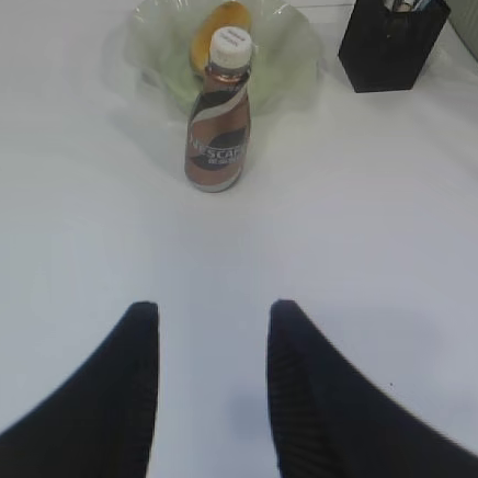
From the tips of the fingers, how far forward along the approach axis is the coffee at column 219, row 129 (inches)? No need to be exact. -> 14 inches along the approach axis.
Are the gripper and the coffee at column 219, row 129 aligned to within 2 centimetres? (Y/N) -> N
